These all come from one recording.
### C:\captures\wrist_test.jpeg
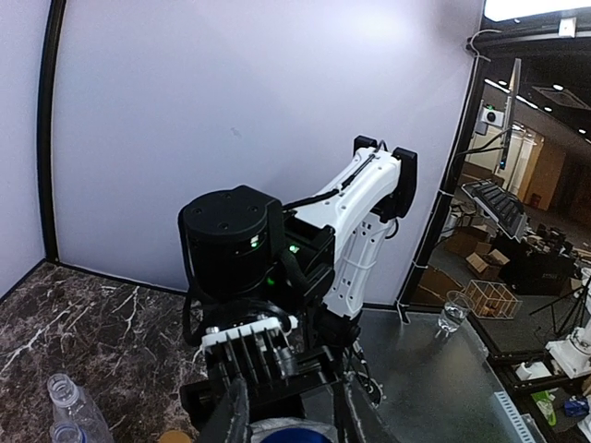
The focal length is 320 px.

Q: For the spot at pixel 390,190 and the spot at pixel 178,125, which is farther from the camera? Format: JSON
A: {"estimate": "spot at pixel 178,125"}
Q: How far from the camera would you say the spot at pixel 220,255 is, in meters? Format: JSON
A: {"estimate_m": 0.194}
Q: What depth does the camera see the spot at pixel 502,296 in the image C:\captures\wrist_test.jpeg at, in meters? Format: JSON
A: {"estimate_m": 2.367}
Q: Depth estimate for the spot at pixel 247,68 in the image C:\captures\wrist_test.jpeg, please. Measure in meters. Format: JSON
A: {"estimate_m": 0.604}
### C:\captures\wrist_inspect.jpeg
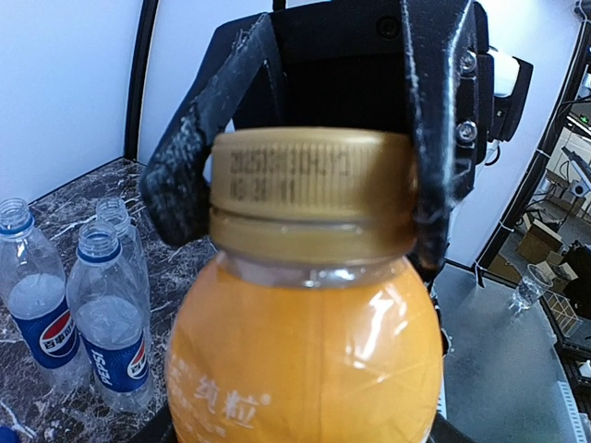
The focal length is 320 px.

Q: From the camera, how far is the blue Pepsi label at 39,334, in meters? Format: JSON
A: {"estimate_m": 0.203}
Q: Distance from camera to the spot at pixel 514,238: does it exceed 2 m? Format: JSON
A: {"estimate": true}
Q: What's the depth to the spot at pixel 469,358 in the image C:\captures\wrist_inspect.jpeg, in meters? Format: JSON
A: {"estimate_m": 0.471}
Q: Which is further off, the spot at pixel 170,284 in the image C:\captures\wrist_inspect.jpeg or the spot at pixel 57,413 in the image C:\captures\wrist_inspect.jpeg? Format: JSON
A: {"estimate": "spot at pixel 170,284 in the image C:\\captures\\wrist_inspect.jpeg"}
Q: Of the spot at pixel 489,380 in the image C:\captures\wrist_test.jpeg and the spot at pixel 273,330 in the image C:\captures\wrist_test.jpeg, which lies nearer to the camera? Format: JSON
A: {"estimate": "spot at pixel 273,330 in the image C:\\captures\\wrist_test.jpeg"}
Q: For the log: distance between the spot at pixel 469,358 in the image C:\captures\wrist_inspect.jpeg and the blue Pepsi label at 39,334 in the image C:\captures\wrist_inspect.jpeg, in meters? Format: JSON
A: {"estimate_m": 0.623}
